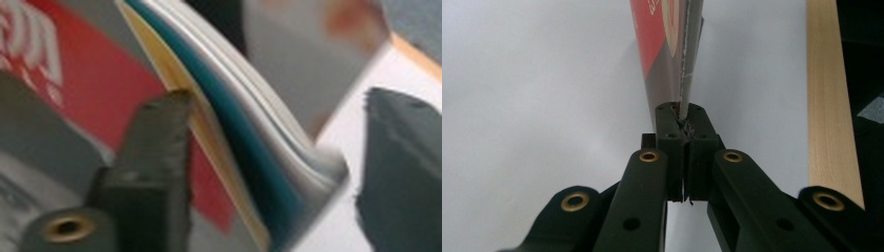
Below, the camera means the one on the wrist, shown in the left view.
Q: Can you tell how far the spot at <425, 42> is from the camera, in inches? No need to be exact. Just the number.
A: 61
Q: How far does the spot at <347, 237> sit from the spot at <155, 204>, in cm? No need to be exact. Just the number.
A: 33
